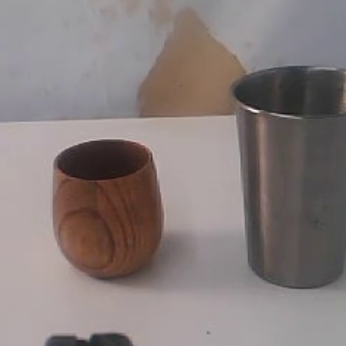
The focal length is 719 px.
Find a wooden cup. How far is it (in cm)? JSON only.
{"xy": [107, 208], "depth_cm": 44.3}
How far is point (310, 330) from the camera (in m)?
0.42
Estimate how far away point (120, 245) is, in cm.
45.6
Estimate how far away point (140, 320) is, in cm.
44.4
